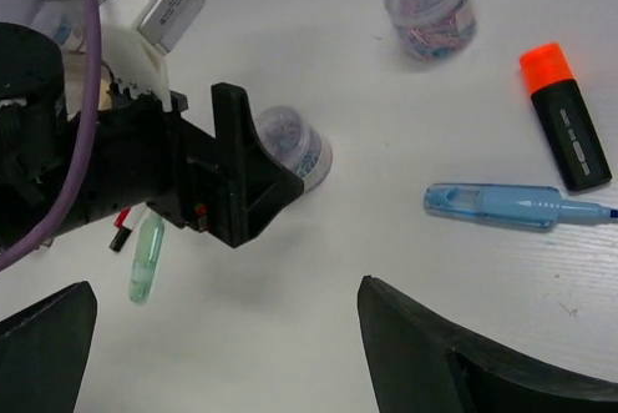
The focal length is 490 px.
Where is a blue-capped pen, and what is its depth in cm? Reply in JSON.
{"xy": [541, 207], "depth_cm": 30.7}
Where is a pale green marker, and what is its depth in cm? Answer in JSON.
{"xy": [150, 236], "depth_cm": 50.5}
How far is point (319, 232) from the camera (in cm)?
40.8
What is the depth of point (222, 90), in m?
0.268
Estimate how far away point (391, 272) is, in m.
0.364
